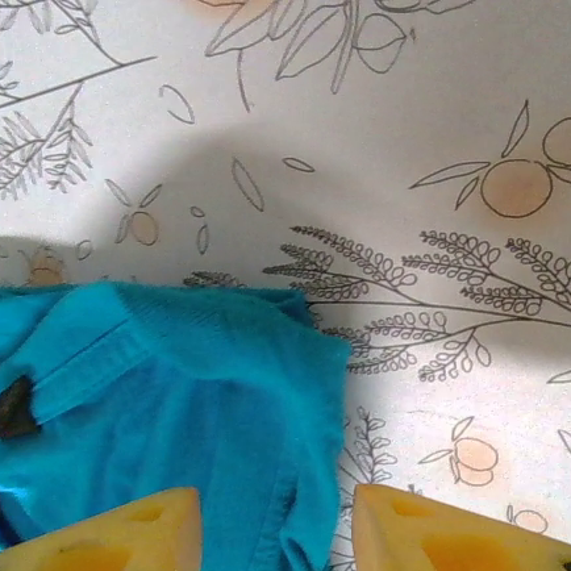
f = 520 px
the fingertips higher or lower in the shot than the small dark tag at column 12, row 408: lower
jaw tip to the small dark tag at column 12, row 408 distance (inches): 3.5
